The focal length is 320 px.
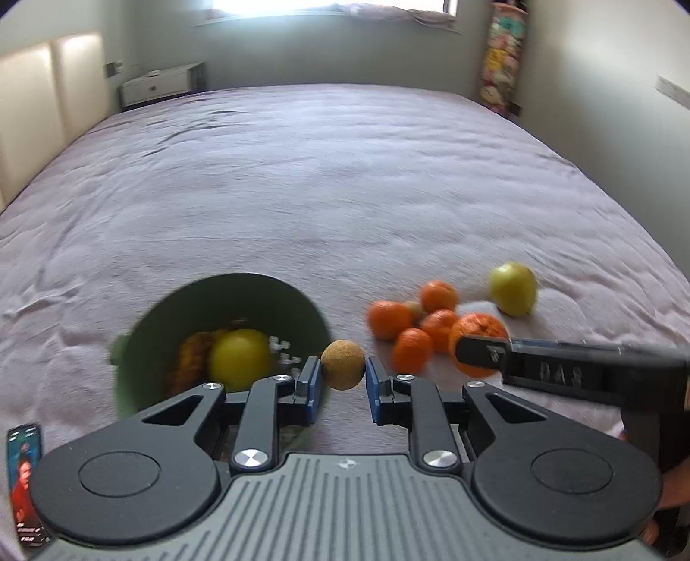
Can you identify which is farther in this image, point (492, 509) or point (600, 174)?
point (600, 174)

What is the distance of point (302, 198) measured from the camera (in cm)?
55.5

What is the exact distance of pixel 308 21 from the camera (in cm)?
160.4

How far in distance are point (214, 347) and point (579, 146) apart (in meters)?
2.264

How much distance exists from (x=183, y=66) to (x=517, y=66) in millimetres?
2429

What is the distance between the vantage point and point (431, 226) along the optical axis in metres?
0.509

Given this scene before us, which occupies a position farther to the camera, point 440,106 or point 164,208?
point 440,106

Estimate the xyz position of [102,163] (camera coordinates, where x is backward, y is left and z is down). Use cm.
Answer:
(-71.5, 74.4, -37.8)

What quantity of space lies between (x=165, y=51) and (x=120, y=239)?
6.716 ft

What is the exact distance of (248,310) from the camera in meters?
0.311

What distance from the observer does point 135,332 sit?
252 millimetres

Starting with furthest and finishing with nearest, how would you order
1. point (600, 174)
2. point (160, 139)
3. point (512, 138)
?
point (600, 174)
point (512, 138)
point (160, 139)

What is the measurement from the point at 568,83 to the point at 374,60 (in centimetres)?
137.2

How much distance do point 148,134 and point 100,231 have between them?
0.621 m

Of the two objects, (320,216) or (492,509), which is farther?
(320,216)

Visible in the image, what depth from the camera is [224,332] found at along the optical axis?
0.303 m

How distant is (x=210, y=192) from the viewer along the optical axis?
1.856ft

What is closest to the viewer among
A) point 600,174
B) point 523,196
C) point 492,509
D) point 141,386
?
point 492,509

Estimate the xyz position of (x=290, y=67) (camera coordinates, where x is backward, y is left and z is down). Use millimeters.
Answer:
(-1809, 387, -1507)

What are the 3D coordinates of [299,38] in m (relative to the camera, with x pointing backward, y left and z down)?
(-1.679, 0.315, -1.684)

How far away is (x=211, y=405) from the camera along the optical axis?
0.264 feet

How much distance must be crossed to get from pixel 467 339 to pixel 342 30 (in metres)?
2.334

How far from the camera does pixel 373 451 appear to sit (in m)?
0.266
